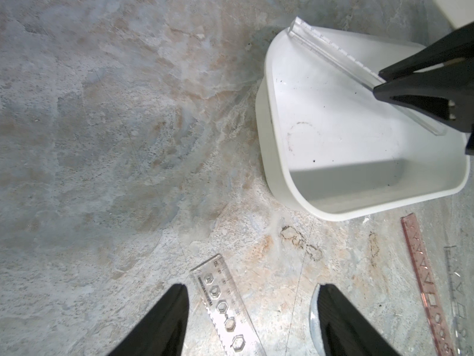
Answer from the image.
Q: Which way should I jog the tool to line it up with the reddish ruler @ (417, 251), left or right?
(A) right (B) left
A: A
Q: Tell me the along-axis distance from the gripper's tips to the reddish ruler @ (417, 251).
(A) 14 centimeters (B) 8 centimeters
A: A
